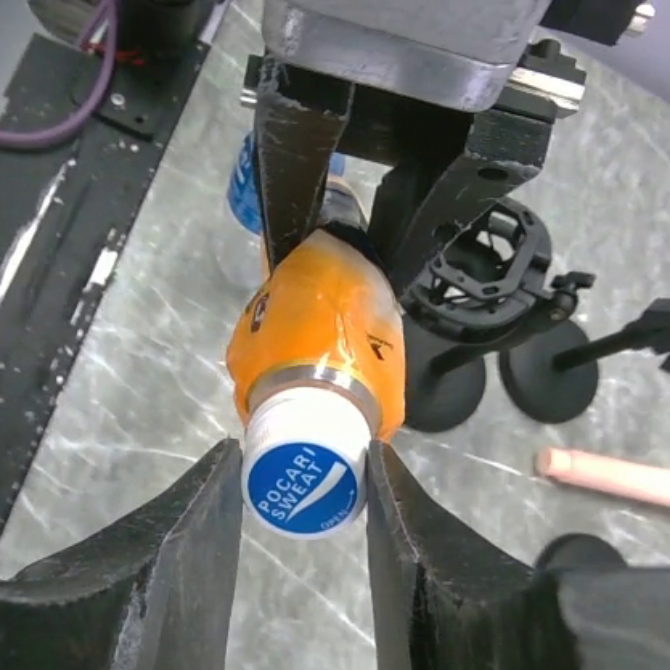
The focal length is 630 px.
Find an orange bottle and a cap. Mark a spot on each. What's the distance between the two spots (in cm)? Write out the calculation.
Orange bottle: at (315, 352), depth ≈ 16.2 cm
Cap: at (307, 434), depth ≈ 14.0 cm
Gap across the image ≈ 1.9 cm
Depth gap = 16.2 - 14.0 = 2.2 cm
Distance = sqrt(gap across the image^2 + depth gap^2) = sqrt(1.9^2 + 2.2^2) = 2.9 cm
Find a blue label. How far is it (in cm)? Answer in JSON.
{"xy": [301, 486], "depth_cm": 14.4}
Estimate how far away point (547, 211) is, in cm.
65.7
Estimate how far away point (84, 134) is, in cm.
50.4
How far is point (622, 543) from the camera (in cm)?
59.9
